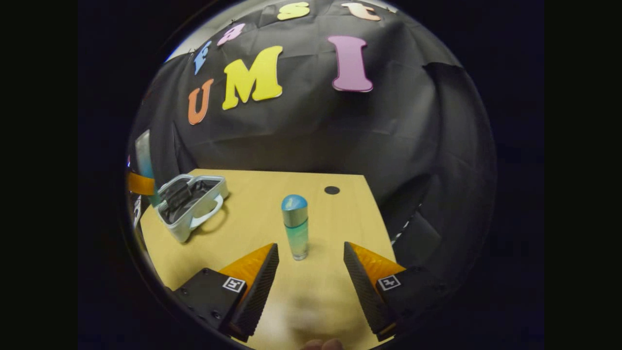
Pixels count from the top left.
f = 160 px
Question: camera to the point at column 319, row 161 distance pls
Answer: 28.3 in

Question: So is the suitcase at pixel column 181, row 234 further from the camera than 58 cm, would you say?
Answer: no

